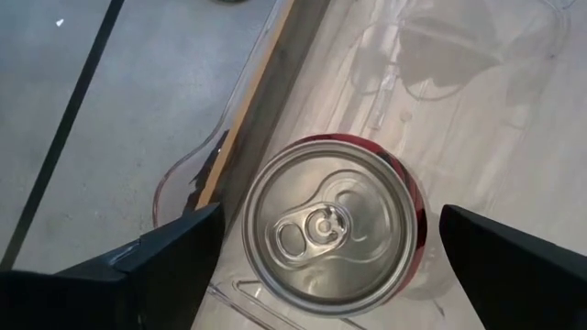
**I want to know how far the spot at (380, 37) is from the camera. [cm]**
Roughly 22.5 cm.

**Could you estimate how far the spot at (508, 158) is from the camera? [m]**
Roughly 0.196 m.

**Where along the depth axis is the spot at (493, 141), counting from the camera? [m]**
Roughly 0.199 m.

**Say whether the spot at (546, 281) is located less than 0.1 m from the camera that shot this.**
Yes.

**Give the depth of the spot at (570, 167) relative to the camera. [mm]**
Roughly 188 mm.

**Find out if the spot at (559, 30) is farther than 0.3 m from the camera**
No.

